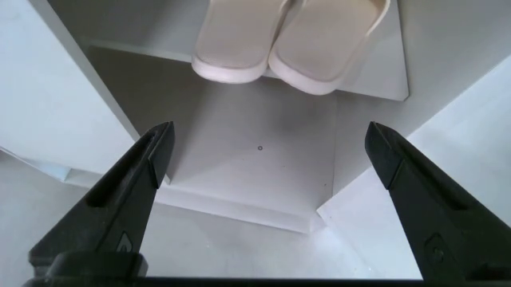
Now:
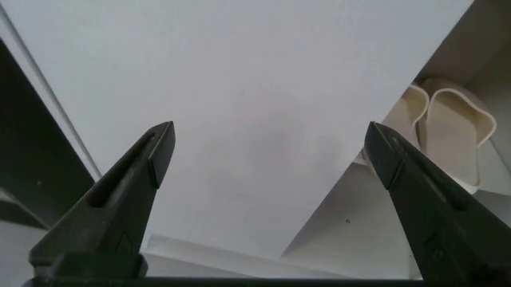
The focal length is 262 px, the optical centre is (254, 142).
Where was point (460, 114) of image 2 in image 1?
out of view
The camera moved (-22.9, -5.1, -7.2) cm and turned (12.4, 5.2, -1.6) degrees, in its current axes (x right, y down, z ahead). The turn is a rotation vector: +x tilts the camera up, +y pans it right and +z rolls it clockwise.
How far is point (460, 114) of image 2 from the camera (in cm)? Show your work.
Match in image 1: out of view, so can't triangulate
Estimated depth: about 39.5 cm
